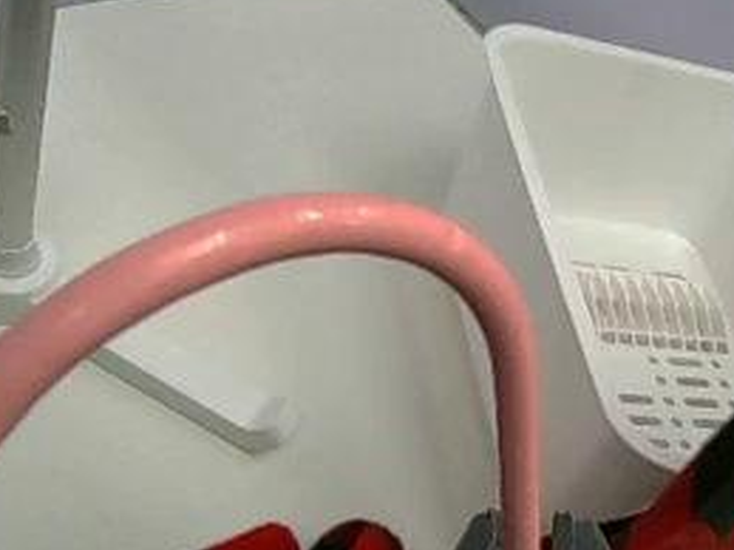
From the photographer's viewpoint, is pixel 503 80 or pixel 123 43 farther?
pixel 123 43

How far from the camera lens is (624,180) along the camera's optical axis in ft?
2.767

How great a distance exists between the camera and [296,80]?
0.902 m

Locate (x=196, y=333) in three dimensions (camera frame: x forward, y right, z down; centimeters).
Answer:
(70.3, -10.2, 3.7)

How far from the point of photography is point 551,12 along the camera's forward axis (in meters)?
1.071

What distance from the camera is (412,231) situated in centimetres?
10.8

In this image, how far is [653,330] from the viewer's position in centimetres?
80.4

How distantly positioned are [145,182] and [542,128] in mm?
273

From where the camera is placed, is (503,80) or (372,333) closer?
(503,80)

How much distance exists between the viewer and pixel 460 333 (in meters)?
0.772

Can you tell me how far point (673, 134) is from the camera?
0.815m

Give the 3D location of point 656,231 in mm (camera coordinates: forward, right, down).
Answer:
(880, 234, -36)

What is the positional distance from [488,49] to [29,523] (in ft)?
1.259

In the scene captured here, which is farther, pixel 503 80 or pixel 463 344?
pixel 463 344

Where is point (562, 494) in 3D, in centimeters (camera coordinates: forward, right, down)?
(58.9, 10.6, 12.0)

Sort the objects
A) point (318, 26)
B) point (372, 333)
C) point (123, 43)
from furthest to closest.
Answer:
point (318, 26) > point (123, 43) > point (372, 333)

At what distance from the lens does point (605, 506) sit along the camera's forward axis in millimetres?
566

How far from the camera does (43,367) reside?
0.099m

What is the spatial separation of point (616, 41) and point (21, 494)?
2.222ft

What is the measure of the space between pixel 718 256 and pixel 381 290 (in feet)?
0.934

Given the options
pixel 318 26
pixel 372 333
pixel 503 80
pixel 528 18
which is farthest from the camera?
pixel 528 18

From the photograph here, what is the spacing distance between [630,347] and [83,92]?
42.1cm

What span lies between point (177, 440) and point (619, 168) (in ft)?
1.292
